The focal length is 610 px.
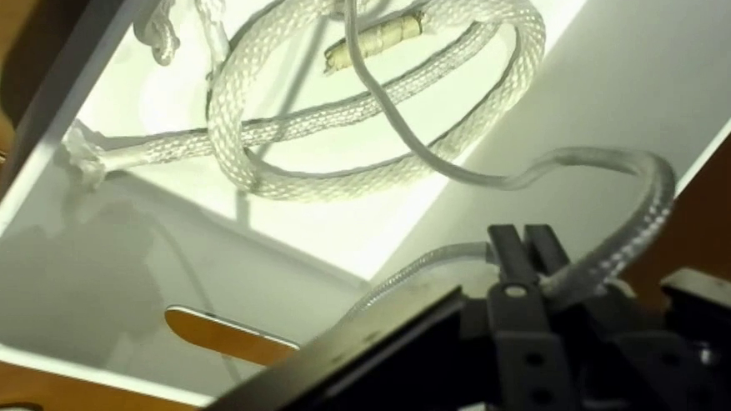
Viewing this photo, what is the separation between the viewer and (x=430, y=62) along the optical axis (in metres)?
0.412

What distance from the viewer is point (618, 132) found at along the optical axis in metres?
0.377

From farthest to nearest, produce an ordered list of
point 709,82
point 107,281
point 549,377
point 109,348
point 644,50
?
point 644,50, point 709,82, point 107,281, point 109,348, point 549,377

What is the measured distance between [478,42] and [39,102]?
26.1cm

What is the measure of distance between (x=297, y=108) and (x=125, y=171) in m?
0.108

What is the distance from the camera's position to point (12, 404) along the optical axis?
1.519 ft

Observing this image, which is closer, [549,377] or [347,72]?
[549,377]

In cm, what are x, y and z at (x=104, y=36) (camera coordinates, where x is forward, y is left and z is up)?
(20.7, 8.4, 5.5)

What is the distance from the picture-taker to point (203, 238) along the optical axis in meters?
0.401

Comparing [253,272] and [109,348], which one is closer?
[109,348]

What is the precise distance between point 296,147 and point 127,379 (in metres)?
0.190

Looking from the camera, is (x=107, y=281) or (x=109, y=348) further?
(x=107, y=281)

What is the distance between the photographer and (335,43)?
383 millimetres

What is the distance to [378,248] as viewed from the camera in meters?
0.484

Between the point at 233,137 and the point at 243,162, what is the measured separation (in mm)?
20

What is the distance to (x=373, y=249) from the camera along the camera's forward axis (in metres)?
0.483

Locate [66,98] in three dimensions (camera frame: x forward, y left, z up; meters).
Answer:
(0.212, 0.098, 0.035)

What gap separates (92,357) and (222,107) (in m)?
0.165

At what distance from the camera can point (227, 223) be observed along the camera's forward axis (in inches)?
16.69

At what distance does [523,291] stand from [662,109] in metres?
0.283

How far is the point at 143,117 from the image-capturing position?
36.8cm

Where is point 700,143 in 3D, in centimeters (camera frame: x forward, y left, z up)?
(33.2, -19.0, 3.5)

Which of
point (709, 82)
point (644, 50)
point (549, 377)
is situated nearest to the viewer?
point (549, 377)
